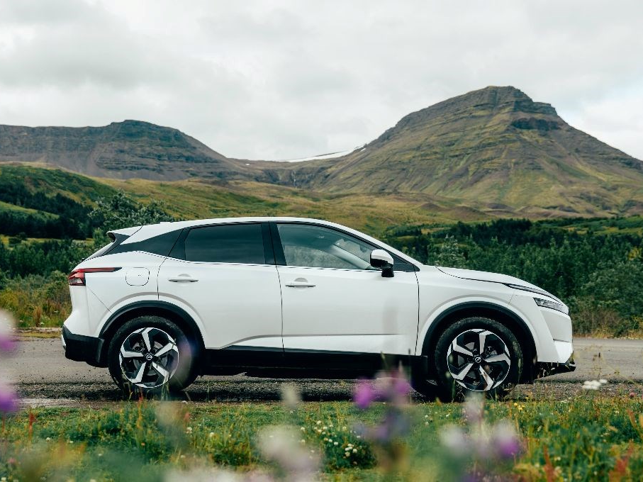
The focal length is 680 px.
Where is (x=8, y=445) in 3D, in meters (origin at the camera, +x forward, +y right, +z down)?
(4.09, -1.92, 1.25)

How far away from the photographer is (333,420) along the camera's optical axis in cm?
507

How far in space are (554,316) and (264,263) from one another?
2806mm

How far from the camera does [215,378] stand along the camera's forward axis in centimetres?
813

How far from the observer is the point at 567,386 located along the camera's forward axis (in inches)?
295

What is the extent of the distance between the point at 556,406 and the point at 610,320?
24.6 metres

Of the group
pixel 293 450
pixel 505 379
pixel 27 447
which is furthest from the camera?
pixel 505 379

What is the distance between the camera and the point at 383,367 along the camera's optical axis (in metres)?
6.33

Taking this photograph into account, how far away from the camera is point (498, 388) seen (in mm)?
6230

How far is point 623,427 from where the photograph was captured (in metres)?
4.68

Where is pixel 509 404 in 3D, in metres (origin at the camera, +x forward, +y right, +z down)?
(5.60, 1.55, 1.35)

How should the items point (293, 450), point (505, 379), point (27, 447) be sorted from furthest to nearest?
point (505, 379), point (27, 447), point (293, 450)

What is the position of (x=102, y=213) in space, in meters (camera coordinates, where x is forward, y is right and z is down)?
(34.07, -11.13, -1.42)

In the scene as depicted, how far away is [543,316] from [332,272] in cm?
204

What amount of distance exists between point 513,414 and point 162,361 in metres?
3.14

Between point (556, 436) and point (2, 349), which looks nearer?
point (2, 349)

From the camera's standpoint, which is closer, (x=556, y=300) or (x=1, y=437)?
(x=1, y=437)

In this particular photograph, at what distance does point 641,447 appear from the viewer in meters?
3.92

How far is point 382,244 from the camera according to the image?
661 centimetres

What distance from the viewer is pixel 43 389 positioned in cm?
706

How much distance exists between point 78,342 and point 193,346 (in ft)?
3.72

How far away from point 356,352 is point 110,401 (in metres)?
2.38
